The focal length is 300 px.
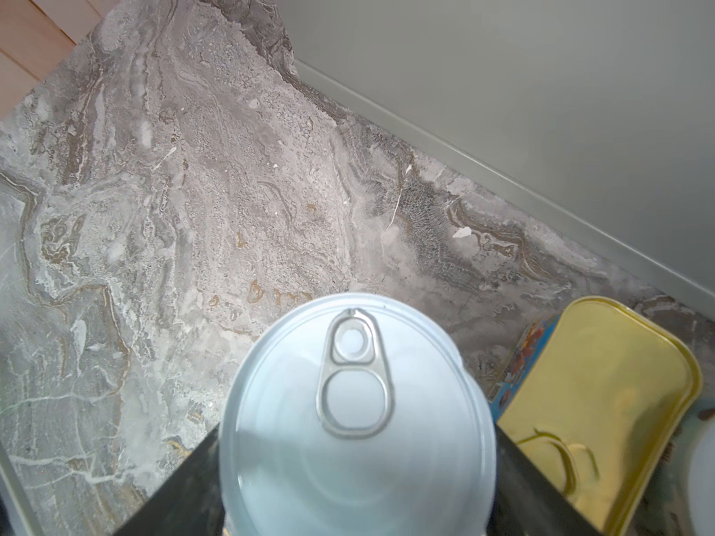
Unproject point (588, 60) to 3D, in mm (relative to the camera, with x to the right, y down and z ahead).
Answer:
(88, -74, 115)

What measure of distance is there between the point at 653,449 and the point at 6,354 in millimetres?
431

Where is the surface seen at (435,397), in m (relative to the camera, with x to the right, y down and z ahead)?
(0.021, 0.033, 0.082)

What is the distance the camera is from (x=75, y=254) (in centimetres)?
26.0

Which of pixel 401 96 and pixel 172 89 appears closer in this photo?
pixel 401 96

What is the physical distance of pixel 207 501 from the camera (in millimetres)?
75

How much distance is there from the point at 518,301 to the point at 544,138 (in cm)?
9.1

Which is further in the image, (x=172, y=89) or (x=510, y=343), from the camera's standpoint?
(x=172, y=89)

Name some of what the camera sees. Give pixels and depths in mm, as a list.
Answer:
- floor [174,209]: 256 mm
- gold tin [601,394]: 134 mm
- pull-tab can [359,418]: 82 mm

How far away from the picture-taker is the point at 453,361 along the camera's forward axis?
0.085 metres

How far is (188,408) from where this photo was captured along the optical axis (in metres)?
0.208

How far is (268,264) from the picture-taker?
0.747 feet

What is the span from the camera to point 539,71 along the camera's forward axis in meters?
0.130

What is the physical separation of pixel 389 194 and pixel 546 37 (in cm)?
12.5

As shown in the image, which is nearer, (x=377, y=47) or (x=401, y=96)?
(x=377, y=47)

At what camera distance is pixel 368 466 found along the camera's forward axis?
7.9cm

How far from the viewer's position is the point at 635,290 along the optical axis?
0.607 feet

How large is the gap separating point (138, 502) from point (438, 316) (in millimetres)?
229
